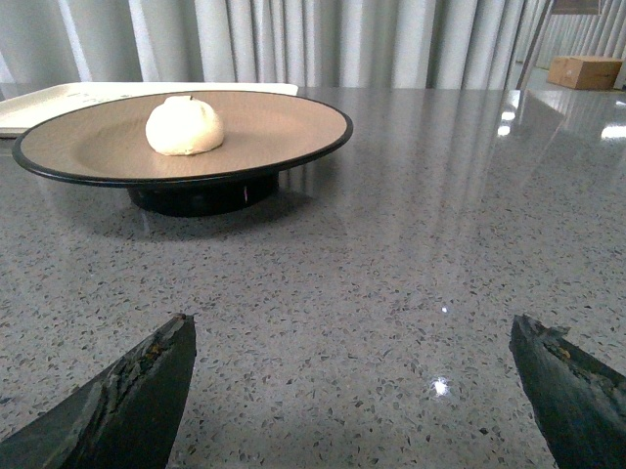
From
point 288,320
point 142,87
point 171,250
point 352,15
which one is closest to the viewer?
point 288,320

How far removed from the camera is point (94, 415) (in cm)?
6.4

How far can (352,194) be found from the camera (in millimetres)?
288

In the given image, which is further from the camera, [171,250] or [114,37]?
[114,37]

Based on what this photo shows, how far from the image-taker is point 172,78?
2.263 feet

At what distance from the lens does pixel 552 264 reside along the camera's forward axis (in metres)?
0.209

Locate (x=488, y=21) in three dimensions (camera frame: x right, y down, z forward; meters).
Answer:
(0.283, -0.353, 0.623)

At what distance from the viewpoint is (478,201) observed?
0.915 ft

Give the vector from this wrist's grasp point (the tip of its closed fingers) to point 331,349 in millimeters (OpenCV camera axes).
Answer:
(-1, 21, 54)

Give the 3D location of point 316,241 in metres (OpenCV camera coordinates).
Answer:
(0.002, 0.001, 0.227)

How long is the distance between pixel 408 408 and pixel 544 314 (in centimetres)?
8.7

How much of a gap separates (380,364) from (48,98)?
0.625m

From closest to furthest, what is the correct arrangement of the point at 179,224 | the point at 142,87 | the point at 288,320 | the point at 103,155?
the point at 288,320 < the point at 179,224 < the point at 103,155 < the point at 142,87

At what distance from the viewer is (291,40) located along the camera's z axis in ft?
2.119

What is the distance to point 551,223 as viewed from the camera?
0.822ft

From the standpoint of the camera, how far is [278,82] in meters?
0.688

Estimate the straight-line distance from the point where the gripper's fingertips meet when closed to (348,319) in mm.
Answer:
71

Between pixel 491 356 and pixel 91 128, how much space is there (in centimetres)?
30.4

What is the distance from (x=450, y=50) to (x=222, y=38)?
1.265 feet

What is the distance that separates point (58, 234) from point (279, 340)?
0.165m

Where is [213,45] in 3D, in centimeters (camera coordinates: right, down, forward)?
(-16.8, -32.8, 65.3)

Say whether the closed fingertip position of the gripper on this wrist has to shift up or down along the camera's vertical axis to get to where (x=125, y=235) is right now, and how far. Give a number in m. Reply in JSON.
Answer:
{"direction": "up", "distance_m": 0.024}

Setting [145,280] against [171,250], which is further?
[171,250]

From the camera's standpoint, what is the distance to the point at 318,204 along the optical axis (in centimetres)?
27.1

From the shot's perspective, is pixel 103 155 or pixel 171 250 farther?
pixel 103 155

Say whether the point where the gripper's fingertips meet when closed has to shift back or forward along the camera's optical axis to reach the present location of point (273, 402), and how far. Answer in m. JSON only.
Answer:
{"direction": "forward", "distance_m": 0.033}

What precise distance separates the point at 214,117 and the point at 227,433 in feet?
0.764
